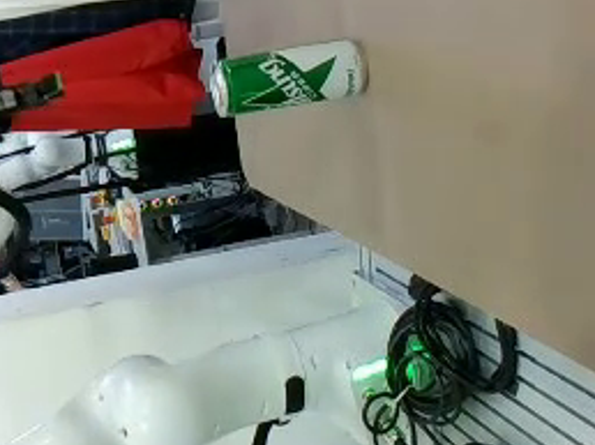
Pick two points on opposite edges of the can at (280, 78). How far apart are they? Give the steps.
Actual size: about 13.9 cm
Opposite edges: (210, 90), (363, 65)
Apparent size = sqrt((363 - 210)^2 + (90 - 65)^2) = 155 px
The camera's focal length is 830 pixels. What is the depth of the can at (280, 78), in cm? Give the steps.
Distance = focal length * actual size / apparent size = 830 * 13.9 / 155 = 74.4 cm
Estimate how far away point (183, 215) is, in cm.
418.1
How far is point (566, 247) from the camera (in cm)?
51.0
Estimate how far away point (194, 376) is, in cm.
102.7
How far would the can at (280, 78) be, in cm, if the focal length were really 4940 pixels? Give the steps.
Distance = focal length * actual size / apparent size = 4940 * 13.9 / 155 = 443.0 cm
